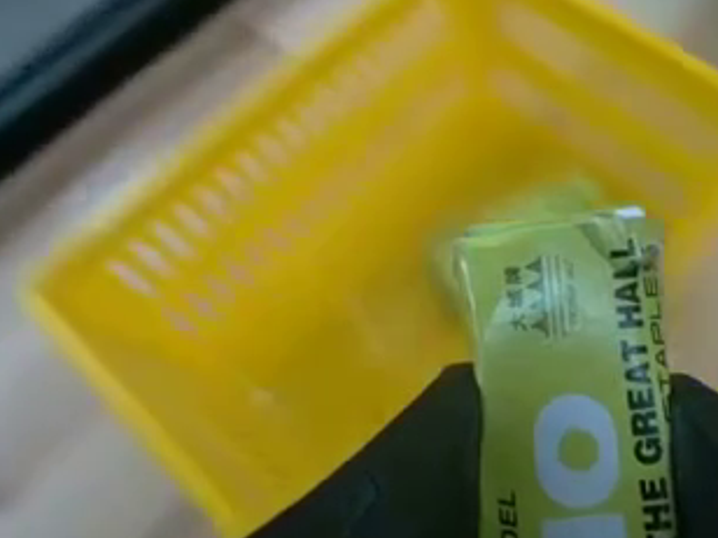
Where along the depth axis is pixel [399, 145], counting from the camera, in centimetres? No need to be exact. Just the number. 24
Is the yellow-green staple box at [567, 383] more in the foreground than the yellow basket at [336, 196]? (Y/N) Y
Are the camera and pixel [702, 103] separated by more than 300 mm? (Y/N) N
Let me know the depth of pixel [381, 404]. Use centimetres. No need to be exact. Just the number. 22
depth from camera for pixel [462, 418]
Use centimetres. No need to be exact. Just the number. 9
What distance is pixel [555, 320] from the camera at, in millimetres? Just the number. 95
